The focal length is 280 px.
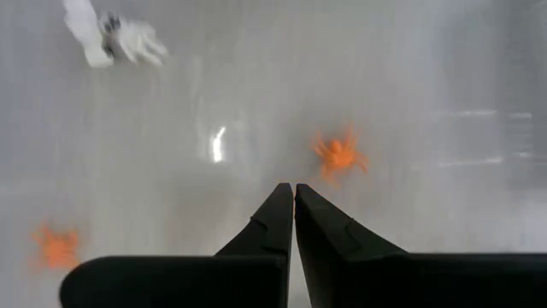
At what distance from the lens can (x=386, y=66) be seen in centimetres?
15.1

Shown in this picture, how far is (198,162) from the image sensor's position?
5.99 inches

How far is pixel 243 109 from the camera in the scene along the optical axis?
151mm

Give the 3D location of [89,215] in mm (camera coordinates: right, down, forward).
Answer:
(-101, 35, 153)

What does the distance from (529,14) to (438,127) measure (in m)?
0.078

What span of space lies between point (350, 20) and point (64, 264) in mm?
207

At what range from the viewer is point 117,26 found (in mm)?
140

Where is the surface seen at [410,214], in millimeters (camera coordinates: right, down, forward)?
(76, 34, 153)

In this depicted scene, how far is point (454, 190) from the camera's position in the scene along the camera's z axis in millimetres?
152

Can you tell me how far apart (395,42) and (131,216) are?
0.173 metres

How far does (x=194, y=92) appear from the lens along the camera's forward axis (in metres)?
0.151

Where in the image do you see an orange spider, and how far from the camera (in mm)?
(340,154), 152 mm

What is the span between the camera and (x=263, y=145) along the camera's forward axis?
5.98 inches

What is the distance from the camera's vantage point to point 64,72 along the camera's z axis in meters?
0.151

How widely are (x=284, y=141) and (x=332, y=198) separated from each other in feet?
0.133
